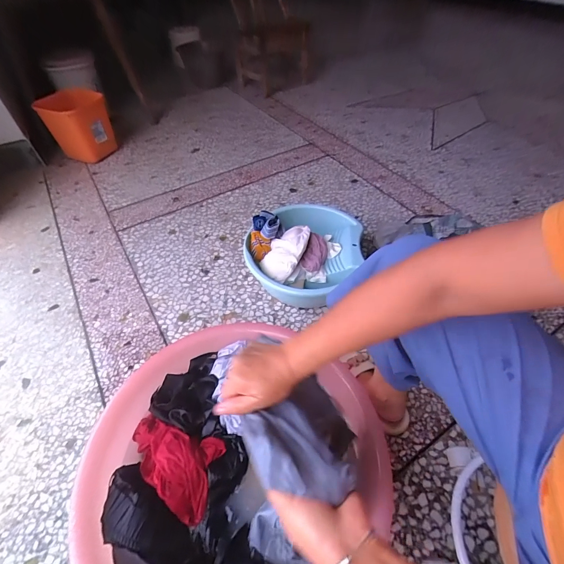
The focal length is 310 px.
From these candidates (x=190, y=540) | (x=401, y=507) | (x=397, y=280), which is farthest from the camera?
(x=401, y=507)

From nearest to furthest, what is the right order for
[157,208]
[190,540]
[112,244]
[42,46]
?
[190,540] → [112,244] → [157,208] → [42,46]

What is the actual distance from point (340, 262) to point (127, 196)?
95.1 cm

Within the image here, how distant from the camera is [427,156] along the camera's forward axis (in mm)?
1405

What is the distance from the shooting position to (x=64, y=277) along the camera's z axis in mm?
998

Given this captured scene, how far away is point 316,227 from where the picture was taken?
3.302ft

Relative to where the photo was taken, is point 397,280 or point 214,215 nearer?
point 397,280

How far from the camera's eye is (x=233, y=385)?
1.276ft

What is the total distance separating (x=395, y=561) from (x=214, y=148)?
5.189 feet

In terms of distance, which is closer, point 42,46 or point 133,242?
point 133,242

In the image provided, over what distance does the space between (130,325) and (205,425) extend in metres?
0.432

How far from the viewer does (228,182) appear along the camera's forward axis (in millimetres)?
1305

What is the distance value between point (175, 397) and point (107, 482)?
6.49 inches

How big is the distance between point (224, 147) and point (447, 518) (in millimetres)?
1538

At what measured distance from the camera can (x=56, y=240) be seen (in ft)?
3.662

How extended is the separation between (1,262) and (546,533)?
1.462 m

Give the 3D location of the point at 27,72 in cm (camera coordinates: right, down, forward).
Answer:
(-122.9, -101.2, 149.7)

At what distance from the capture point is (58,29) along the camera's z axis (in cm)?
137.1

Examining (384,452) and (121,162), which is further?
(121,162)

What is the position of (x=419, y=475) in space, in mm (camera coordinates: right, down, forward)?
(281, 397, 634)

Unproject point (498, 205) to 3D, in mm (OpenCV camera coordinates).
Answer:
(841, -300, 1205)

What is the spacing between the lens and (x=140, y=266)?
102.3cm

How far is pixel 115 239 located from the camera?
1.111 meters
